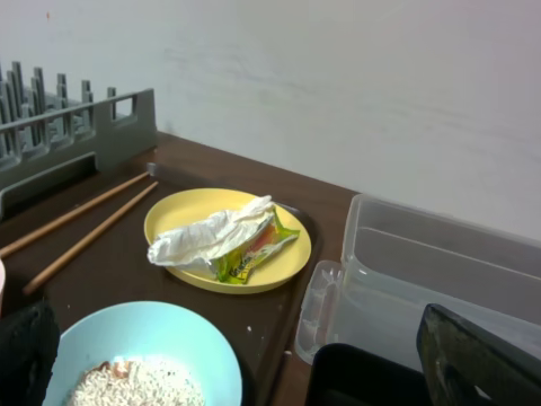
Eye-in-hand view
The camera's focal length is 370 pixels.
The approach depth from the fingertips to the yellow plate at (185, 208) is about 34cm.
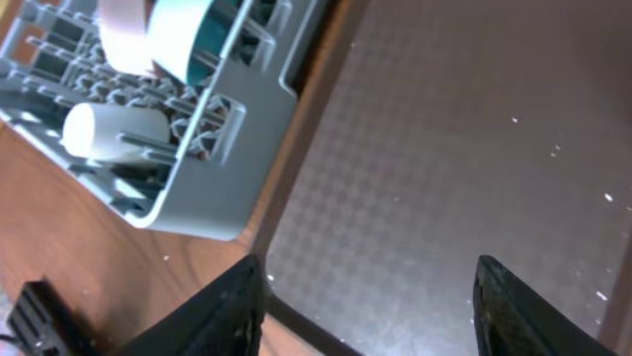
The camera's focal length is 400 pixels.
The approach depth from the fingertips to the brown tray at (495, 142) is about 21cm.
